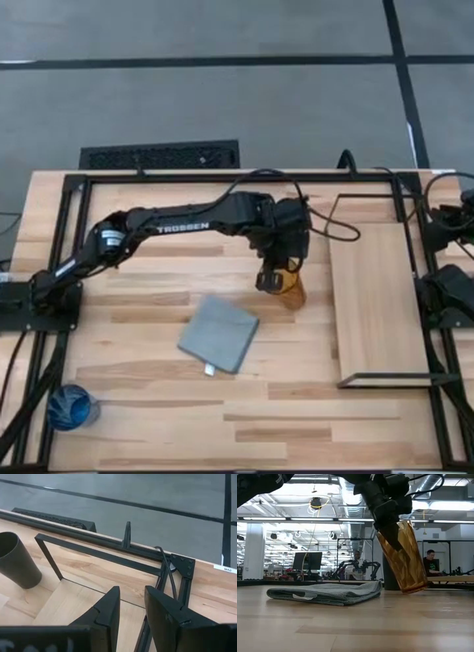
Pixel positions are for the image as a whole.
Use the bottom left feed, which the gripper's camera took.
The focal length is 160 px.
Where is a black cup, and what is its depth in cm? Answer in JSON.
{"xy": [10, 559], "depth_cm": 30.7}
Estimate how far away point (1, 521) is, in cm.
56.4
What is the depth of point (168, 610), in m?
0.069
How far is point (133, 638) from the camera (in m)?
0.283
